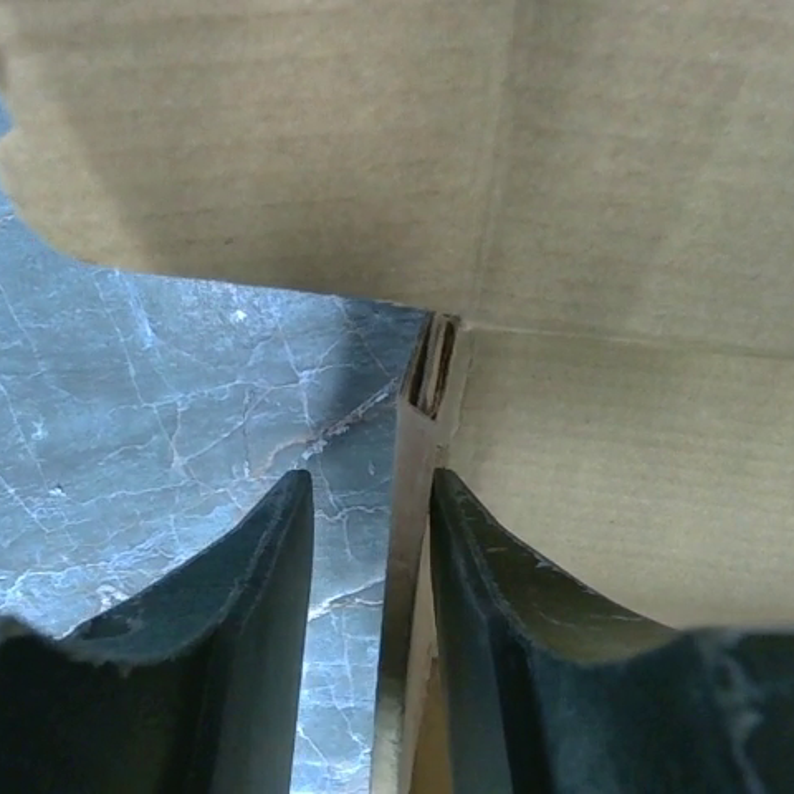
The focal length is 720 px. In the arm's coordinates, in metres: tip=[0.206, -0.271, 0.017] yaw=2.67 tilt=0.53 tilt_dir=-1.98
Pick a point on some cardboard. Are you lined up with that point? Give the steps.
Cardboard: at (718, 199)
Going straight down, the gripper lands at: (369, 470)
Gap right in the picture ~ 0.063 m
Gap up in the picture ~ 0.059 m
Picture right, in the arm's axes = (cos(yaw), sin(yaw)) = (cos(2.67), sin(2.67)) = (-0.891, 0.454)
Picture up, in the arm's axes = (-sin(yaw), cos(yaw)) = (-0.454, -0.891)
Move = gap right * picture right + gap up * picture up = 0.063 * (-0.891, 0.454) + 0.059 * (-0.454, -0.891) = (-0.083, -0.024) m
Target = tip + move = (0.206, -0.271) + (-0.083, -0.024) = (0.123, -0.295) m
Length of the move = sqrt((-0.083)**2 + (-0.024)**2) = 0.086 m
Lined up (within 0.02 m)? 0.086 >= 0.02, so no
